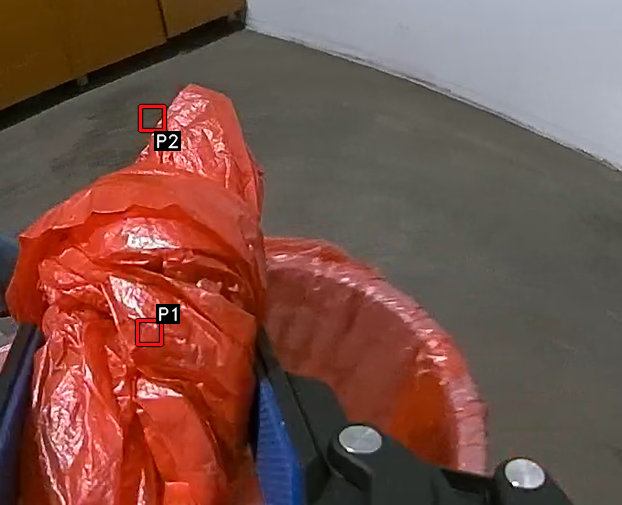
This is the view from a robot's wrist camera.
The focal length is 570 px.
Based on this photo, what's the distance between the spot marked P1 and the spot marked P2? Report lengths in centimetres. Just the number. 160.3
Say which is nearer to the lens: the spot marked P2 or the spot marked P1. spot marked P1
